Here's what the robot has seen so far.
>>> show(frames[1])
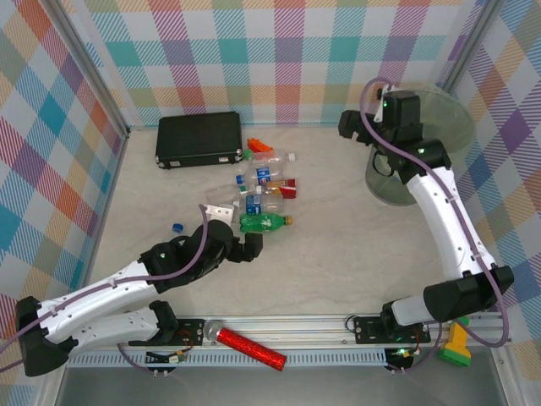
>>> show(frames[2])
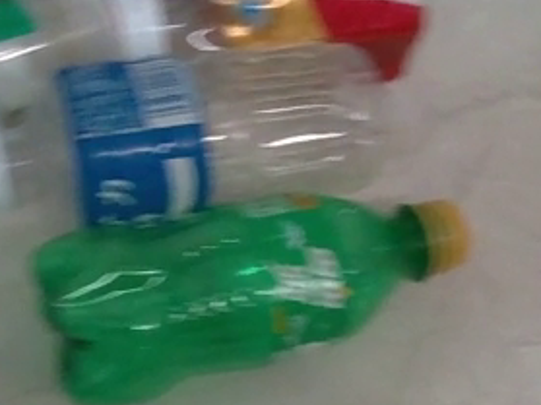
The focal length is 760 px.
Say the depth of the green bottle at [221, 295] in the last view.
0.247m.

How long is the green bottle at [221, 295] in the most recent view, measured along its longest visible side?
0.156m.

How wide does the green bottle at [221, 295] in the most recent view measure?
0.052m.

